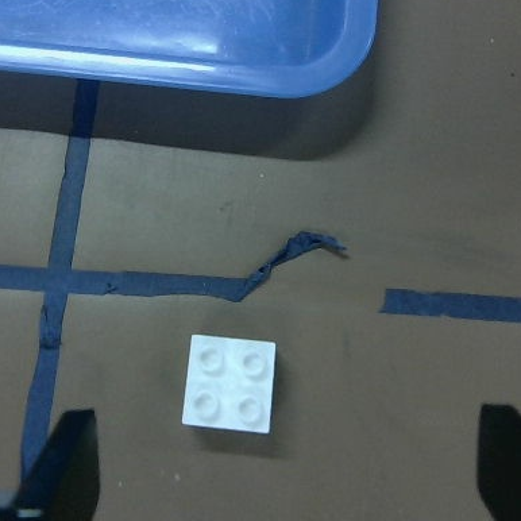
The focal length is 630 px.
**Question:** how far do I still have to push forward to be even with the block
Report lengths in inches.
**Answer:** About 2.7 inches

**Question:** In which lateral direction, left or right, does the block sit relative to the gripper?
**Answer:** Left

